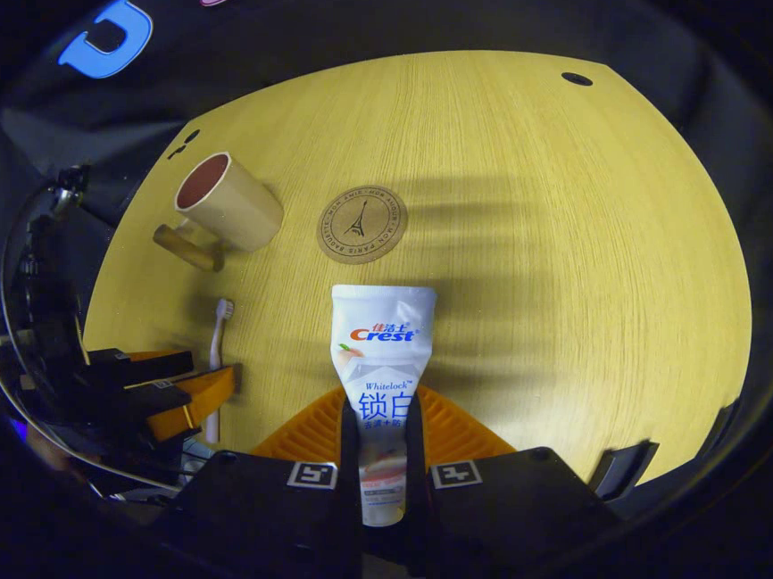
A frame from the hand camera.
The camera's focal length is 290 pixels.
[request] To stack the beige cup on top of the white plastic toothpaste tube, which way across the picture must the beige cup be moved, left or right? Return JSON.
[reply] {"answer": "right"}
[request] Suppose a lens blur is added that grows stronger with distance from the camera. Which of the beige cup or the white plastic toothpaste tube would be less blurred? Return JSON.
[reply] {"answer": "the white plastic toothpaste tube"}
[request] If the image were flipped vertically, which would be further left, the beige cup or the white plastic toothpaste tube? Return JSON.
[reply] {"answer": "the beige cup"}
[request] Dragging both straight at the camera, does the white plastic toothpaste tube reach it after the beige cup? Return JSON.
[reply] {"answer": "no"}
